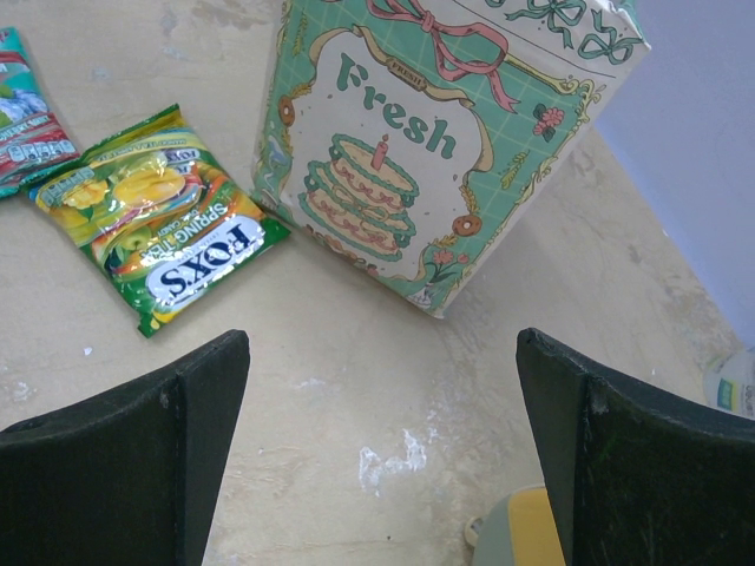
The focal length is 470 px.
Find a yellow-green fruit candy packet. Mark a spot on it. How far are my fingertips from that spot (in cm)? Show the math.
Where the fingertips would meet: pixel (381, 338), depth: about 15.0 cm
Yellow-green fruit candy packet: pixel (145, 203), depth: about 35.6 cm
Ahead = object depth - fingertip depth = 35.6 - 15.0 = 20.6 cm
Right of the fingertips: about -18.4 cm
Down from the fingertips: about -8.2 cm
Straight-line distance = sqrt(ahead^2 + right^2 + down^2) = sqrt(20.6^2 + (-18.4)^2 + (-8.2)^2) = 28.8 cm
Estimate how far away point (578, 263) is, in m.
0.504
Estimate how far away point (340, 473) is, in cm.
35.5
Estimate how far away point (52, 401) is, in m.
0.316
